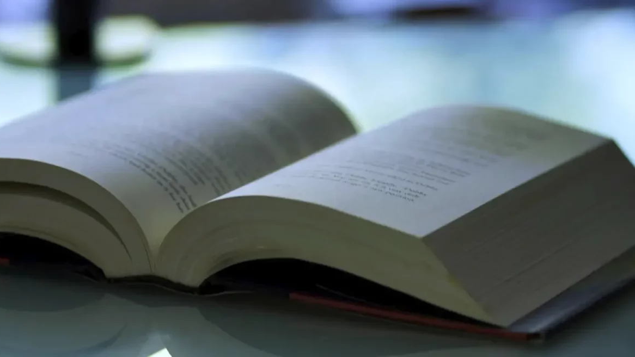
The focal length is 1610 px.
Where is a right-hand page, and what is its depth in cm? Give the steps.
Pixel: (429, 165)
Opposite edges: (230, 195), (605, 139)
Size in pixels = sqrt((605 - 230)^2 + (195 - 139)^2) = 379 px
Actual size: about 15.9 cm
Distance from the camera = focal length * actual size / size in pixels = 1610 * 15.9 / 379 = 67.5 cm
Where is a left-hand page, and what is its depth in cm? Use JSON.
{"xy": [148, 148], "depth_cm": 70.8}
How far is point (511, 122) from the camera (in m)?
0.738
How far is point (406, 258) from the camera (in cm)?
60.7
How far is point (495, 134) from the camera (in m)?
0.718
